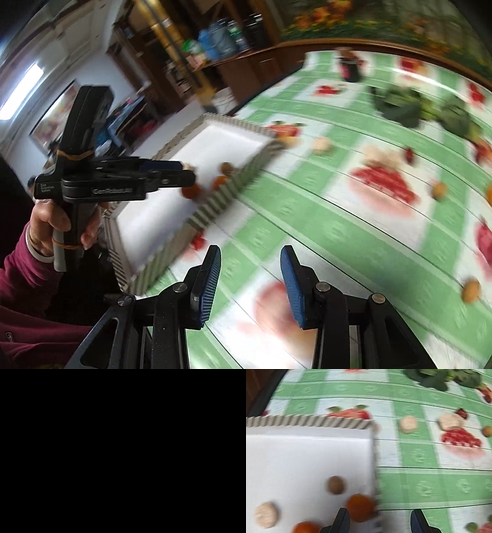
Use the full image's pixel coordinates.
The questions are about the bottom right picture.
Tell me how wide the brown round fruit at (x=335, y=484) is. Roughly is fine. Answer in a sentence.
The brown round fruit at (x=335, y=484) has a width of 1 in.

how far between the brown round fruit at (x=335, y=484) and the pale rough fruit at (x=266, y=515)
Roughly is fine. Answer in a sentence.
The Euclidean distance from the brown round fruit at (x=335, y=484) to the pale rough fruit at (x=266, y=515) measures 4 in.

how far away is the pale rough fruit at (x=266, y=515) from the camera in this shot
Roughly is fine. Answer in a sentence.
The pale rough fruit at (x=266, y=515) sits 6 in from the camera.

